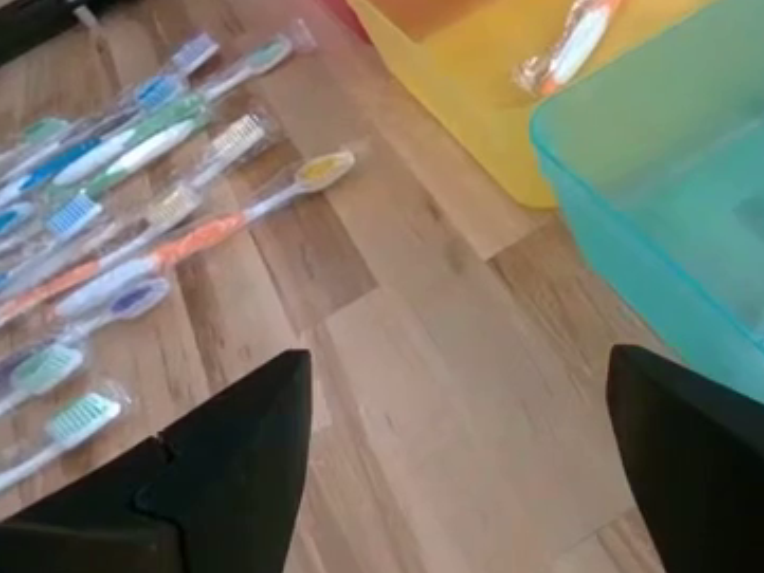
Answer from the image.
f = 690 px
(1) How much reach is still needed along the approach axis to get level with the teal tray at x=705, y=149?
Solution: 0.197 m
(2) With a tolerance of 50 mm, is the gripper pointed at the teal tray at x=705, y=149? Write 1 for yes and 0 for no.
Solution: 0
